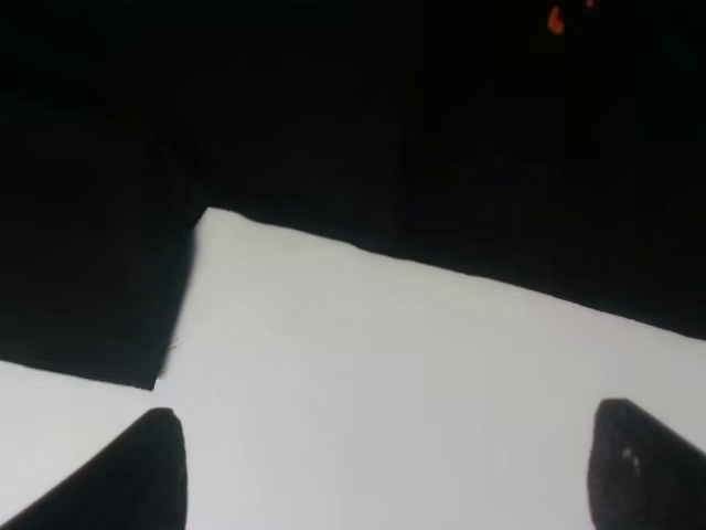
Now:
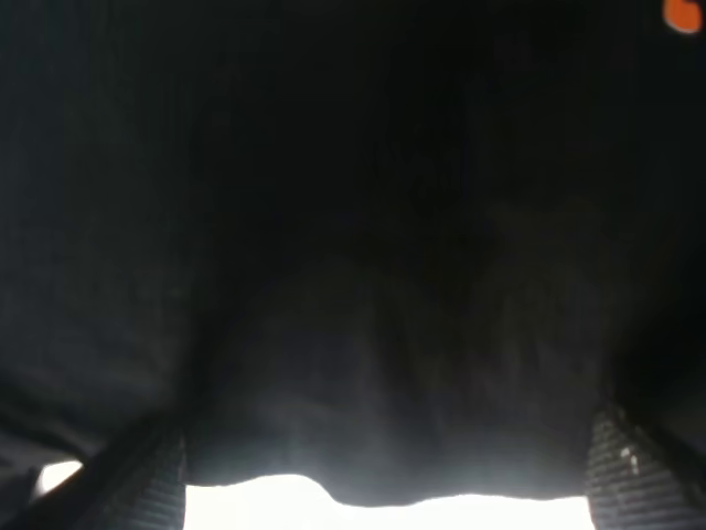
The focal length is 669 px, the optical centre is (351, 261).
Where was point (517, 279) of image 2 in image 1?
[482, 134]
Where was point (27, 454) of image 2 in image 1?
[197, 199]
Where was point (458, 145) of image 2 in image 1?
[464, 57]
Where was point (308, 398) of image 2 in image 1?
[362, 189]
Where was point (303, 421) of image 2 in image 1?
[356, 203]
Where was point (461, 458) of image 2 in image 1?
[437, 240]
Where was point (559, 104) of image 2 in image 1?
[513, 45]
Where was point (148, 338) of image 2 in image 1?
[286, 138]
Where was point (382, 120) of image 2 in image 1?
[431, 39]
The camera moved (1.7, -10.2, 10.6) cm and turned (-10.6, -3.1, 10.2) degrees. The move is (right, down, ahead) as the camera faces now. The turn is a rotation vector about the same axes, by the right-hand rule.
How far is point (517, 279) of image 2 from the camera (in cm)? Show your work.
In image 1: (482, 134)
Lens distortion: small
Without the rotation = (482, 134) rotated by (10.6, 3.1, -10.2) degrees = (491, -29)
Shift in y = -29 - 279 = -308 px
Pixels from centre = -29 - 261 = -290 px
Depth = (focal length * move down - pixels from centre * move ahead) / shift = (669 * (-10.2) - (-290) * 10.6) / (-308) = (-6823.8 - (-3074)) / (-308) = -3749.8 / (-308) = 12.2 cm
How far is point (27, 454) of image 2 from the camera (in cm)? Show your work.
In image 1: (197, 199)
Lens distortion: small
Without the rotation = (197, 199) rotated by (10.6, 3.1, -10.2) degrees = (211, 99)
Shift in y = 99 - 454 = -355 px
Pixels from centre = 99 - 261 = -162 px
Depth = (focal length * move down - pixels from centre * move ahead) / shift = (669 * (-10.2) - (-162) * 10.6) / (-355) = (-6823.8 - (-1717.2)) / (-355) = -5106.6 / (-355) = 14.4 cm
